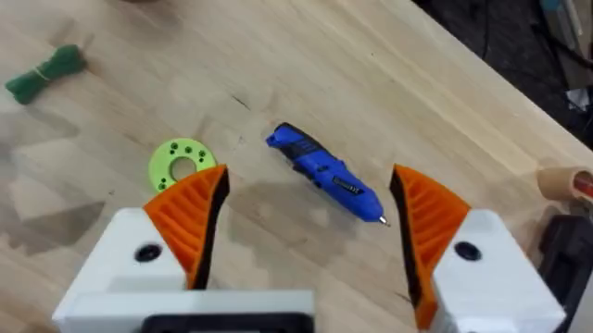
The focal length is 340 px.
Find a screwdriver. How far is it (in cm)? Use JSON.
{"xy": [324, 176], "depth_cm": 48.5}
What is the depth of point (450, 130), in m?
0.58
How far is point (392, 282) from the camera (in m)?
0.54
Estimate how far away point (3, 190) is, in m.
0.44
